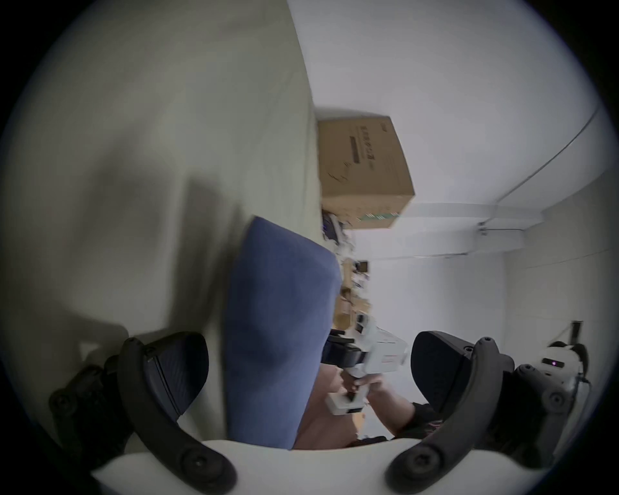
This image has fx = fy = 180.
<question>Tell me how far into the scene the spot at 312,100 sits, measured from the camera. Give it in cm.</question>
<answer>78 cm</answer>
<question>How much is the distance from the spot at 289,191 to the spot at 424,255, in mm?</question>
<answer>3555 mm</answer>
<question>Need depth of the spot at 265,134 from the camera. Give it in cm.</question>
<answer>17 cm</answer>
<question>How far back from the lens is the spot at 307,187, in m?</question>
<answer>0.44 m</answer>
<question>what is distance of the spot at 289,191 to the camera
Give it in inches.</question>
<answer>11 in</answer>
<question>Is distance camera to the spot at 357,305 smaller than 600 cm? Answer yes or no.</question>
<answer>Yes</answer>
